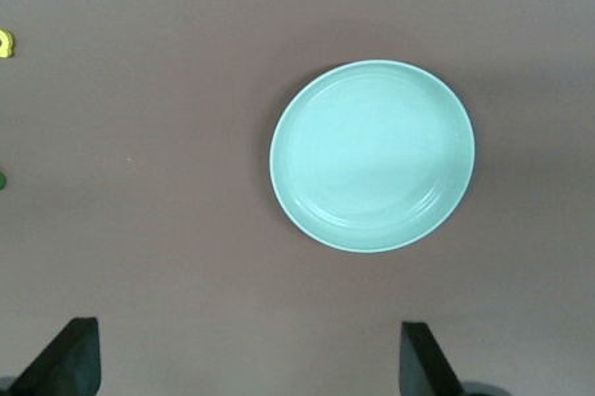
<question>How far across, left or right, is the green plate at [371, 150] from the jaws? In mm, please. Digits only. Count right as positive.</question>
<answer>96</answer>
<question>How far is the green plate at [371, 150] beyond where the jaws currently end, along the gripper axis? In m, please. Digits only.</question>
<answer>0.346</answer>
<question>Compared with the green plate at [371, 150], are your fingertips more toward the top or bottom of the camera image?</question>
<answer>bottom</answer>
